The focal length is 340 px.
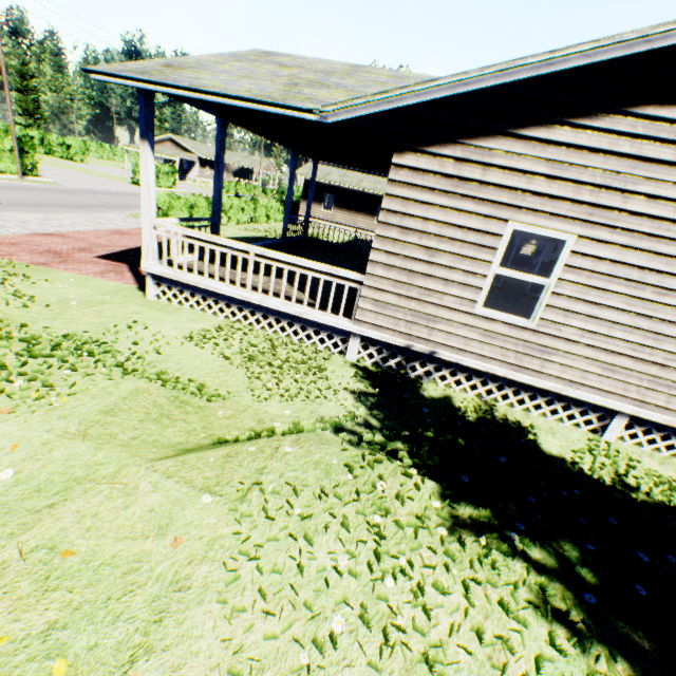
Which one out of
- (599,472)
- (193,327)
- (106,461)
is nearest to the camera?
(106,461)

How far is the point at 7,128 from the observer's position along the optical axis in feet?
164

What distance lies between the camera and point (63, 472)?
2.92 metres

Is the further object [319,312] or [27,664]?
[319,312]

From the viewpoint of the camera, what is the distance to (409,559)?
2635 millimetres

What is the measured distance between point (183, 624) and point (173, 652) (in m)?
0.13

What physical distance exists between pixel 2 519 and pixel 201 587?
1.62 m

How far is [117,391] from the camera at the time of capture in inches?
158

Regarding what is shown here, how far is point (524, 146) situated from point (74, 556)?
274 inches

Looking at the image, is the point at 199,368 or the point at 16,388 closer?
the point at 16,388

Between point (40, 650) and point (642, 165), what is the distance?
7874mm

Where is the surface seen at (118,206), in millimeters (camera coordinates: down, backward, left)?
(-8942, -22984, 14904)

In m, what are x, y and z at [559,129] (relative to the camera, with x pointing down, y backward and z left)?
(-3.04, -4.93, -3.22)

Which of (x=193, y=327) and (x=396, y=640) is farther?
(x=193, y=327)

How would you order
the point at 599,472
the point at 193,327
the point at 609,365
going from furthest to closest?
the point at 193,327
the point at 609,365
the point at 599,472

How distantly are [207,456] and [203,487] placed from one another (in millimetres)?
365

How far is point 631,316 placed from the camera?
5.48m

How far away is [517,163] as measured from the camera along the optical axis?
5.20m

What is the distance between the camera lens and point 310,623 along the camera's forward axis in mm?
2180

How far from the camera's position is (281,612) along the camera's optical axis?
85.1 inches

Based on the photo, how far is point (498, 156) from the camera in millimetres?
5234

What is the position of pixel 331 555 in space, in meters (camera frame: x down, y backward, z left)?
(1.67, -2.61, 0.05)

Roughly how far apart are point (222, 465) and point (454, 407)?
4.43 meters
